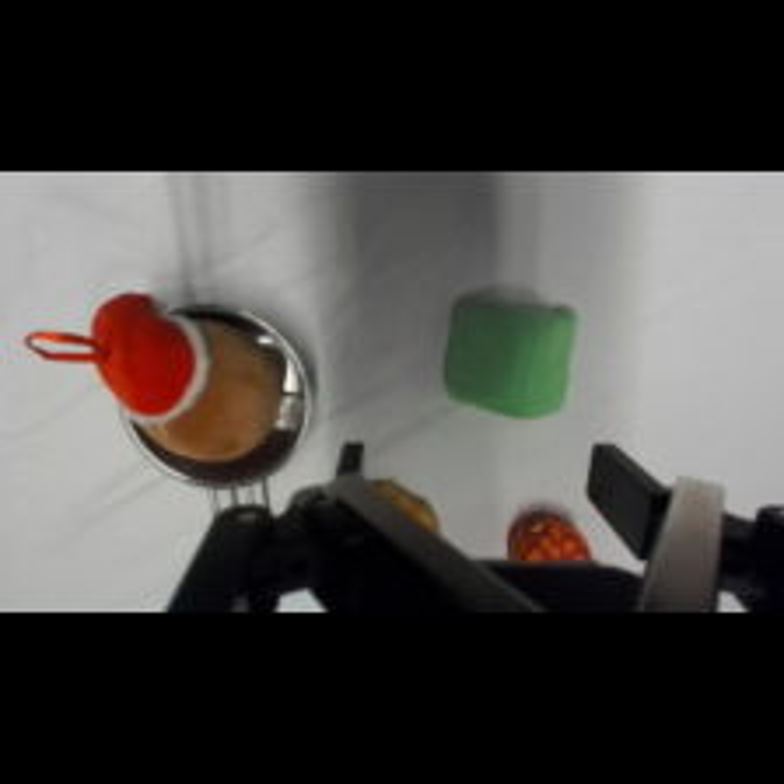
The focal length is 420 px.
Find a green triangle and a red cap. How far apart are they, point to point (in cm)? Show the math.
Green triangle: pixel (509, 355), depth ≈ 30.1 cm
Red cap: pixel (145, 351), depth ≈ 23.0 cm
Gap across the image ≈ 21.7 cm
Depth gap = 30.1 - 23.0 = 7.1 cm
Straight-line distance = sqrt(gap across the image^2 + depth gap^2) = sqrt(21.7^2 + 7.1^2) = 22.8 cm
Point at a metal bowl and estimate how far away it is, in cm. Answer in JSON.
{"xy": [295, 400], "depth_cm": 32.4}
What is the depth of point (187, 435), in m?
0.262
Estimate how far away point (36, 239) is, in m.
0.309
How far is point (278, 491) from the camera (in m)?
0.360
